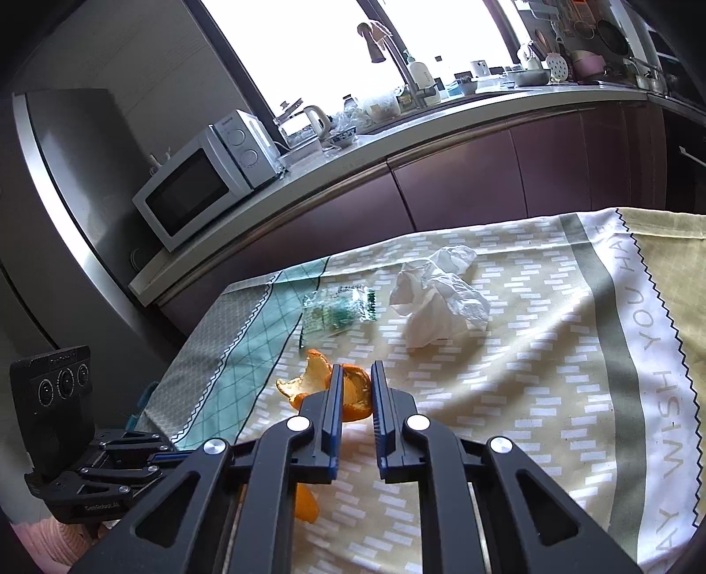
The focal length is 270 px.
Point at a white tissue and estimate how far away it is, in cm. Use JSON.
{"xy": [430, 293], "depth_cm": 17.7}
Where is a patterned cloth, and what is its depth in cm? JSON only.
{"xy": [577, 369], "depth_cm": 11.9}
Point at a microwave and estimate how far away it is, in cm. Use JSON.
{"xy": [234, 158], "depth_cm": 62.5}
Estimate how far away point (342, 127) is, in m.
0.87
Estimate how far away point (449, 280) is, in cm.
17.8
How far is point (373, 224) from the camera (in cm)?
60.1
